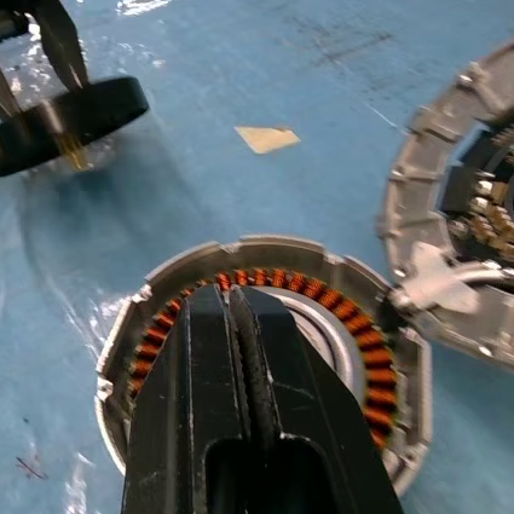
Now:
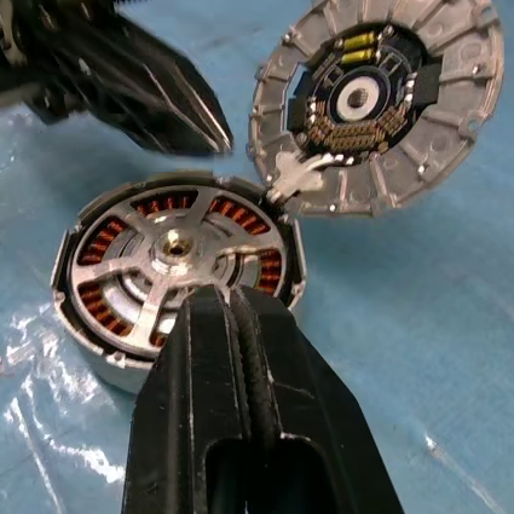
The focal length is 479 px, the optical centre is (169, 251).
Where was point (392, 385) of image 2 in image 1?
out of view
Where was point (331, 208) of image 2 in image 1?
[484, 350]
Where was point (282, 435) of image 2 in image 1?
on the gripper
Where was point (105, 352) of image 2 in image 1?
hidden
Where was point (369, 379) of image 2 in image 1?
out of view
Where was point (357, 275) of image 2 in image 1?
[504, 417]
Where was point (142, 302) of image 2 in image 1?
hidden
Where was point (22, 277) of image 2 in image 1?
[74, 346]
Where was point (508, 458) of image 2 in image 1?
out of view
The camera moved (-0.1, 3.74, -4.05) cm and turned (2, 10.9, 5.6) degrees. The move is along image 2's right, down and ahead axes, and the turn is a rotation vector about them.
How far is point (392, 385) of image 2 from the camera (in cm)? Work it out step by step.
Match in image 1: out of view, so can't triangulate
Depth ~ 17.0 cm
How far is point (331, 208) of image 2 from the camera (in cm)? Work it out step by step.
Match in image 1: (484, 350)
Lens distortion: small
Without the rotation = (484, 350) rotated by (-2, -10.9, -5.6) degrees = (376, 333)
Shift in y = 333 - 208 = 125 px
Pixels from centre = 333 - 251 = 82 px
Depth = (focal length * move down - pixels from centre * move ahead) / shift = (479 * 3.74 - 82 * (-4.05)) / 125 = (1791.46 - (-332.1)) / 125 = 2123.56 / 125 = 17.0 cm
